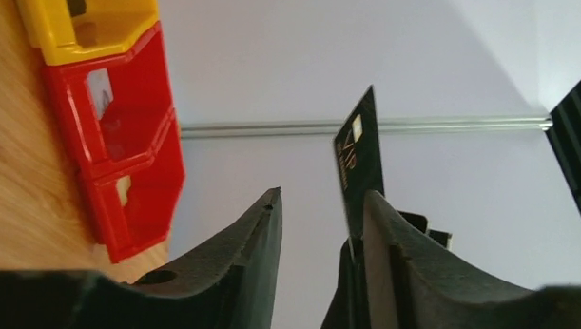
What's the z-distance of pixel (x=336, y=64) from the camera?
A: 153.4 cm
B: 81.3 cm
B
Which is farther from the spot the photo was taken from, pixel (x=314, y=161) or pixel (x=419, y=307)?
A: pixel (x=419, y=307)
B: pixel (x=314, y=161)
B
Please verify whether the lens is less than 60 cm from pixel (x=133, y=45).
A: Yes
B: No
A
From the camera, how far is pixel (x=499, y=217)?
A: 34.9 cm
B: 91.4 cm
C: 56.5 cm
B
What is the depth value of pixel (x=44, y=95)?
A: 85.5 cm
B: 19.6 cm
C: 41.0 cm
C
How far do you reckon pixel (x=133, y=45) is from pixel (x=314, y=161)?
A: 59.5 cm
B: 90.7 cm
A
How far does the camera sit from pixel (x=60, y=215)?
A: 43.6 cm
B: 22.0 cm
A
